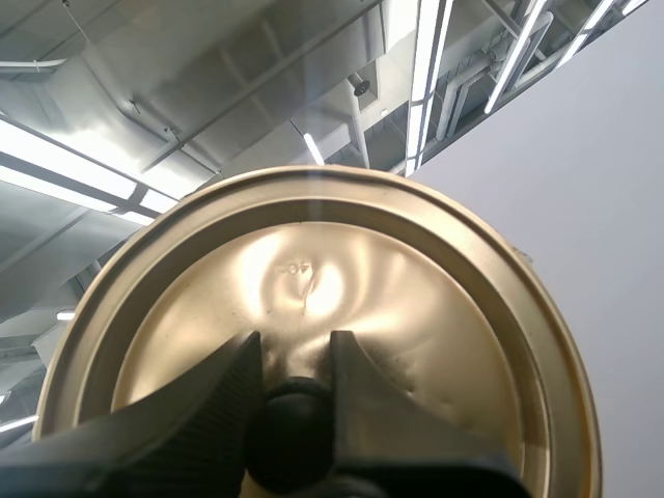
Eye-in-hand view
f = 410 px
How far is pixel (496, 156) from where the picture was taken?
41.8 cm
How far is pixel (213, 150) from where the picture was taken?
200.3 cm
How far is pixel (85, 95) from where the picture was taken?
147.1 cm
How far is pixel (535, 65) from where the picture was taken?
301.9 cm
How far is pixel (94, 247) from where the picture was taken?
221.6 cm
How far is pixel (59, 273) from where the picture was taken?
223.7 cm
